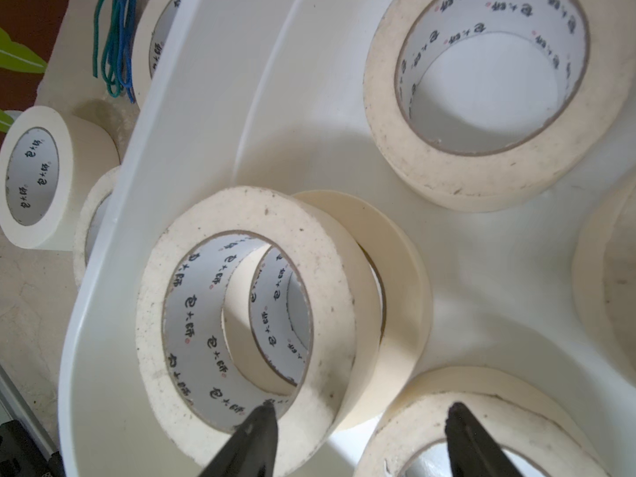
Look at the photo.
Which direction, left or right, aligns the end effector with the art tape located at (247, 212)?
1: right
2: left
Answer: 2
What's the depth of the art tape located at (247, 212) in this frame?
1: 12.8 cm
2: 7.8 cm
3: 20.8 cm
Answer: 1
